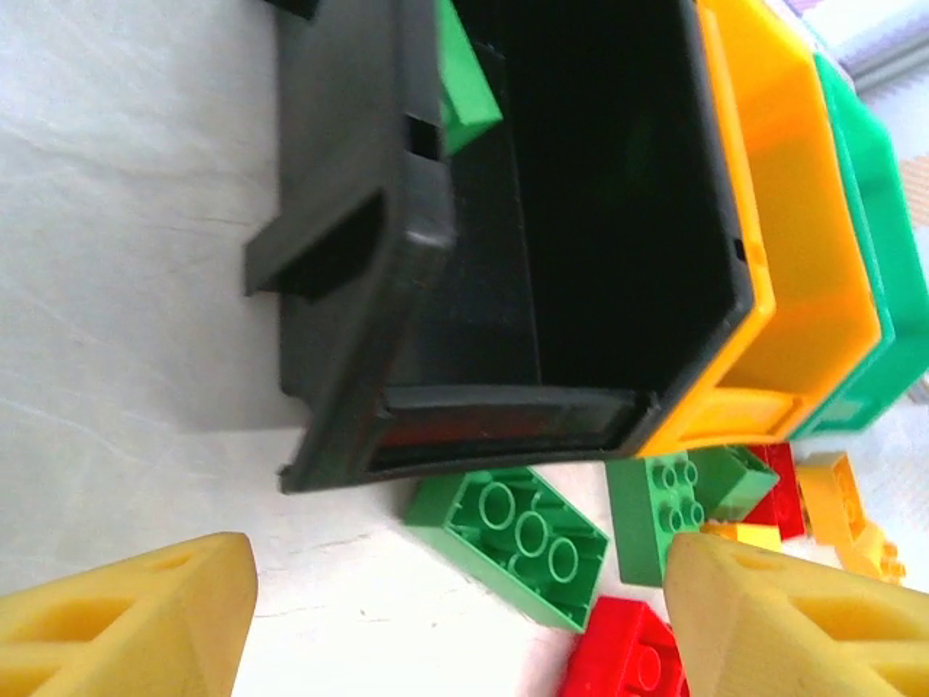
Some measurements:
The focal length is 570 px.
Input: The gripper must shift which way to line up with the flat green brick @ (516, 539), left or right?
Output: Right
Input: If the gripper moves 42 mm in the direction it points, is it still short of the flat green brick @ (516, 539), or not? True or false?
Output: True
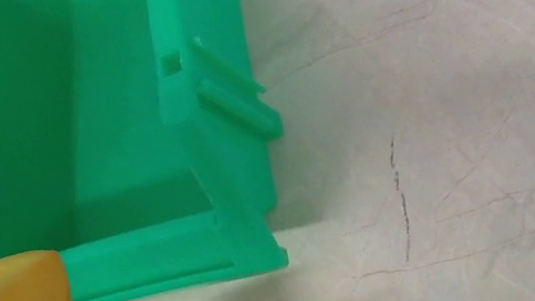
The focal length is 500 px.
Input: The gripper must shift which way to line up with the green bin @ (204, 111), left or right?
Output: Left
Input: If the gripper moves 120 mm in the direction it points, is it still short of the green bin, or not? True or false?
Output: False
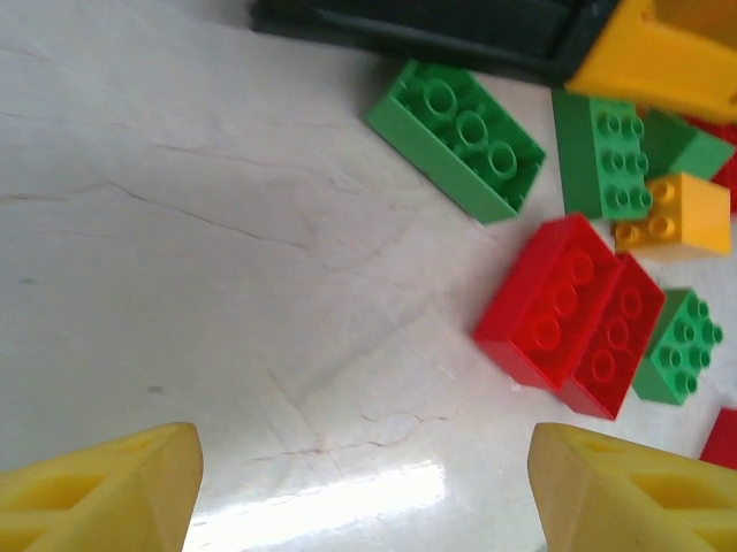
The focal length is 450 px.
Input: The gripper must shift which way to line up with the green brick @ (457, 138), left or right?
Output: Right
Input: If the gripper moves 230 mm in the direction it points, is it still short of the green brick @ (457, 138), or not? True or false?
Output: False
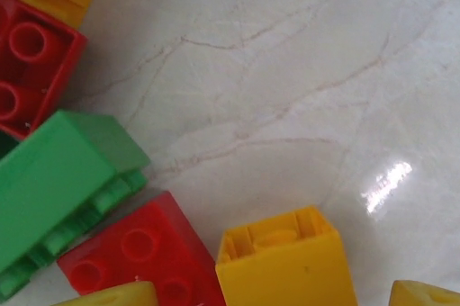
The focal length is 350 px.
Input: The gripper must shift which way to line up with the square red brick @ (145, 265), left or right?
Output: Left
